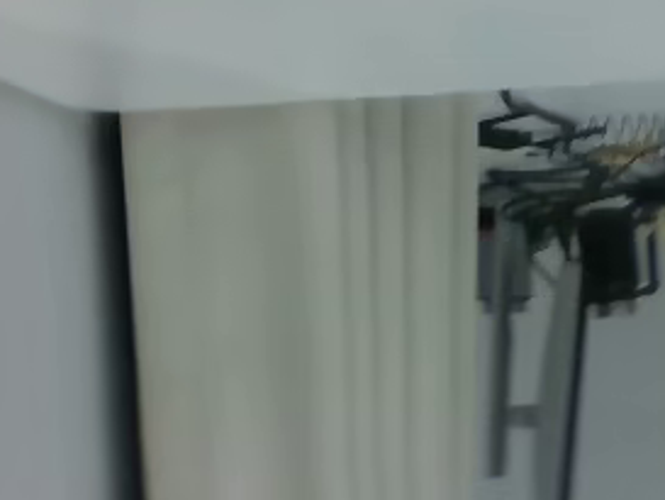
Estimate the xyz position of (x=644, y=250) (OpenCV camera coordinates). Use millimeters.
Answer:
(481, 0, 2264)

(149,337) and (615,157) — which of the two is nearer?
(149,337)

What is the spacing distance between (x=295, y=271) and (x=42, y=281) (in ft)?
0.392

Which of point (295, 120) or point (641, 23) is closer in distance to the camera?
point (641, 23)

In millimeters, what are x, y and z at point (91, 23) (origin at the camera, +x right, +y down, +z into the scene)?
(-87, -83, 551)

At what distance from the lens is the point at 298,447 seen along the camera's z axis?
28.84 inches

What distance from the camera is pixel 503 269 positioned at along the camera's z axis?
7.199 ft

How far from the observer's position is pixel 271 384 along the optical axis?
731 mm

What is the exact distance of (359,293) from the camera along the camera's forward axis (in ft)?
2.392

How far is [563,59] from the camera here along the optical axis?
2.072 ft

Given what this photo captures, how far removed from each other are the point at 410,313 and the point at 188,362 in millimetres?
114

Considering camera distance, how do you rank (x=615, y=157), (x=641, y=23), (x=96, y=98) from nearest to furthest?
1. (x=641, y=23)
2. (x=96, y=98)
3. (x=615, y=157)

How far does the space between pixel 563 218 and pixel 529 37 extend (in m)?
1.525

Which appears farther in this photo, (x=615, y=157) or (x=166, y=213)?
(x=615, y=157)

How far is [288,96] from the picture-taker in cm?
70.4

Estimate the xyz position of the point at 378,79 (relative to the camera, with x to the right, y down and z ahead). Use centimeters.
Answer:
(2.1, -7.7, 66.8)

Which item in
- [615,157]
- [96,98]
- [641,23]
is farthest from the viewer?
[615,157]

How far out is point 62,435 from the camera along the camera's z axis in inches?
28.49

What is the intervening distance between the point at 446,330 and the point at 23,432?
22.4 cm

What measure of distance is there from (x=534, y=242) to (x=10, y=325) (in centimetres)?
158.5

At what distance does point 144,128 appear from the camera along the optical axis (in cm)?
73.9

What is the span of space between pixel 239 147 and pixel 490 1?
0.757 feet

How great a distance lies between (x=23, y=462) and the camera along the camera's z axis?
26.86 inches
